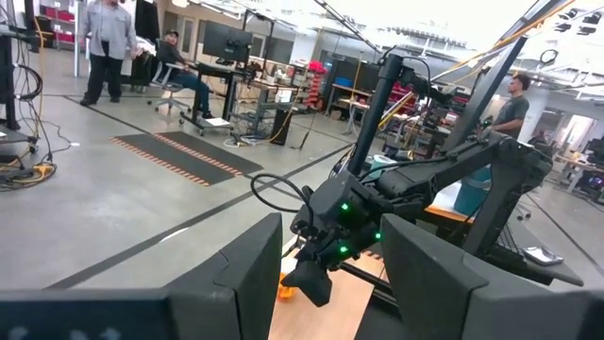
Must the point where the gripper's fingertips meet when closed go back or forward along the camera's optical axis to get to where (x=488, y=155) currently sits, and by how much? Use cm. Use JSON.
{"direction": "forward", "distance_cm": 37.2}

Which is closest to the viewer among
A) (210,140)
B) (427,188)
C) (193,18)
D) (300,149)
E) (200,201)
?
(427,188)

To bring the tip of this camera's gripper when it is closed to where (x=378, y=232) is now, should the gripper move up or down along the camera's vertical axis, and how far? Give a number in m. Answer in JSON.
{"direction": "down", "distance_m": 0.071}

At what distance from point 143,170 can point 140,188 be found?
1.179 ft

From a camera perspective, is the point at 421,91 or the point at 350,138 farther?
the point at 350,138

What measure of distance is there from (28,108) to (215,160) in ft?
5.53

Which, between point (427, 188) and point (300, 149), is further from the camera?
point (300, 149)

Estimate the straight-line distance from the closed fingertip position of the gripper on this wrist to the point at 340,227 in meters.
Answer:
0.35

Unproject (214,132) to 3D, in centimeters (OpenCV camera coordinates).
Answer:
(-126.5, -56.3, 429.5)

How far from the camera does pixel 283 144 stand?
4.61 meters

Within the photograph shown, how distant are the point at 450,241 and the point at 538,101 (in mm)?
4636

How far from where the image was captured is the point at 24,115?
8.786 feet

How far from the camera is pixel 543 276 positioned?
0.91 metres

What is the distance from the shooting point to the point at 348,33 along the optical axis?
505.1 cm

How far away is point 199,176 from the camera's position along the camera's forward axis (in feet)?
9.67

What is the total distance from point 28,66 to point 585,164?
6587 millimetres

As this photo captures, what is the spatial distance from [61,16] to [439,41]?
6045 millimetres

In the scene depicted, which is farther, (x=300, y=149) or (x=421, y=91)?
(x=300, y=149)

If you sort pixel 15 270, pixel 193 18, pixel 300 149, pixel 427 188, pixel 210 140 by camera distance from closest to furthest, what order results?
pixel 427 188, pixel 15 270, pixel 210 140, pixel 300 149, pixel 193 18

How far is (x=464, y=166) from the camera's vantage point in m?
0.47

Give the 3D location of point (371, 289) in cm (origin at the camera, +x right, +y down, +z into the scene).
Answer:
(14.2, 24.8, 64.7)

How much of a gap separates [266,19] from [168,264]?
14.600 feet

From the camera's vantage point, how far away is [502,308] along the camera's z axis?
0.05 m

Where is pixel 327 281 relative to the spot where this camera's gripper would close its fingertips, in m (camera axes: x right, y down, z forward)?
(0.023, 0.144, 0.348)

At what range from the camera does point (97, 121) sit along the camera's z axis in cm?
362.2

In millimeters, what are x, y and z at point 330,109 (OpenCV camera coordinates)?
(485, -1184, 5692)

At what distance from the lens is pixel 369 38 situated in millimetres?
4938
